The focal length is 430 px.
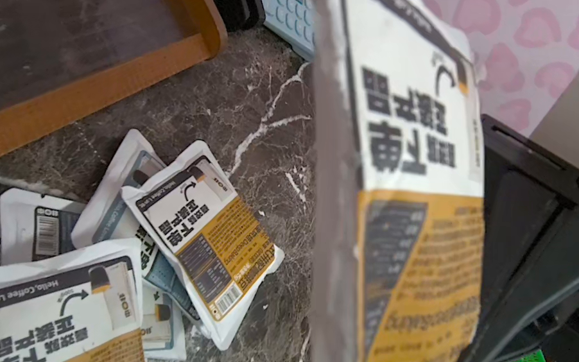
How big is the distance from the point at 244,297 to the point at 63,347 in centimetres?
12.2

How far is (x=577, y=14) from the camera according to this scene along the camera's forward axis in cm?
58.1

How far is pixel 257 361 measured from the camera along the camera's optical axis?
376 mm

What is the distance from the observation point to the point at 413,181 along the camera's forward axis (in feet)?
0.260

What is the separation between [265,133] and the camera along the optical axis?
0.439 meters

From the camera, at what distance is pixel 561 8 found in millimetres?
587

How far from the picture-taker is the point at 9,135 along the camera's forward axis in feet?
0.807

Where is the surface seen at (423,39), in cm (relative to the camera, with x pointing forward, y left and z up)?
(8.4, -2.7, 2.7)

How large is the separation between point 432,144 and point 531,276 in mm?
79

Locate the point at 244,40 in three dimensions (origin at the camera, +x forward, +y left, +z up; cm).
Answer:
(44.1, 4.4, 13.4)

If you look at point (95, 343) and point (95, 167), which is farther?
point (95, 167)

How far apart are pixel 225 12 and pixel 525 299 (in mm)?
363

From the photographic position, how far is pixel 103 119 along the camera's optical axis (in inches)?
12.37

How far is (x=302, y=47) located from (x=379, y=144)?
1.436ft

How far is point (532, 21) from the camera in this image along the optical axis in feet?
2.009

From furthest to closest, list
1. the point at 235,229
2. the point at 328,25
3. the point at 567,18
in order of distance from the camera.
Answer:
1. the point at 567,18
2. the point at 235,229
3. the point at 328,25

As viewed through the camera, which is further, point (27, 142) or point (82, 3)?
point (82, 3)

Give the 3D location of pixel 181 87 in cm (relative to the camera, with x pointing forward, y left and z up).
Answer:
(37.2, 8.8, 7.4)

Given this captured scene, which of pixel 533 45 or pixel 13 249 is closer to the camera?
pixel 13 249

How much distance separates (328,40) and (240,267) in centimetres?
27.2

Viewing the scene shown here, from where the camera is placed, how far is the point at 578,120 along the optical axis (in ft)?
0.442

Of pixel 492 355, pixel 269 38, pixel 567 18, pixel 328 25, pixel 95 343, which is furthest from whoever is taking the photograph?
pixel 567 18

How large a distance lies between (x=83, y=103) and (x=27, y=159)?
44 mm
